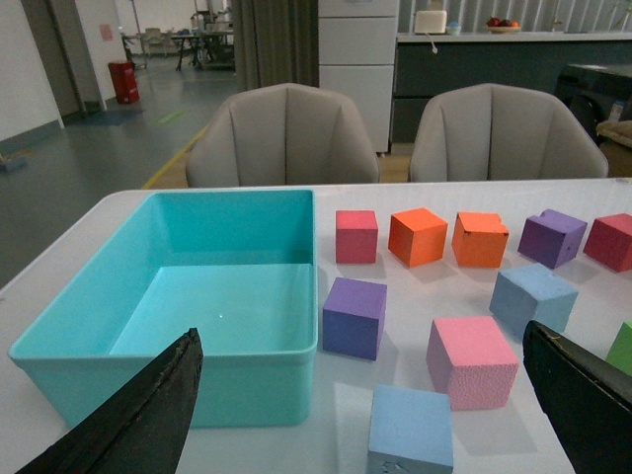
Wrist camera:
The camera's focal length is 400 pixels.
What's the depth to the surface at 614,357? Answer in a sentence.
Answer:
It's roughly 39.1 cm from the lens.
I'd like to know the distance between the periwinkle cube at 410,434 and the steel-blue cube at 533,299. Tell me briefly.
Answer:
22.3 cm
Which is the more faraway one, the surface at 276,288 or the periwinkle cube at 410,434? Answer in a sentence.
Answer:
It would be the surface at 276,288.
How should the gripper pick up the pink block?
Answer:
Close the fingers gently on two opposite flat sides and lift it straight up.
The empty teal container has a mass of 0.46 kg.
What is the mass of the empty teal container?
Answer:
0.46 kg
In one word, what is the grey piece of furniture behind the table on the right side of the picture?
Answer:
Chair
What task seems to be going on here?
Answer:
The gripper seems to be set up to gather the scattered coloured cubes, probably into the teal bin.
